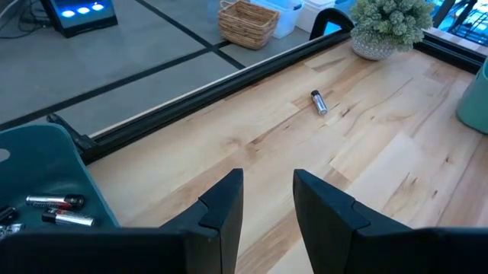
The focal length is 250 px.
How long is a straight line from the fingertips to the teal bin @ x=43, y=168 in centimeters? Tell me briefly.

25.5 centimeters, roughly.

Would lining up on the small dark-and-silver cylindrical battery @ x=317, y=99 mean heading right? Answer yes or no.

Yes.

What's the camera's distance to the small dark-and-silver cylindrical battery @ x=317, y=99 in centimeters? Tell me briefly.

40.3 centimeters, roughly.

